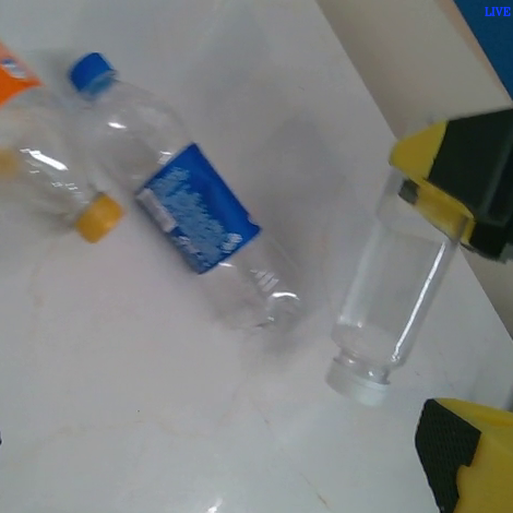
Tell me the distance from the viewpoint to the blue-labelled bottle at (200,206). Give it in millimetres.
289
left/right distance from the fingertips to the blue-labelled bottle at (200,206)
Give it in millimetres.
1 left
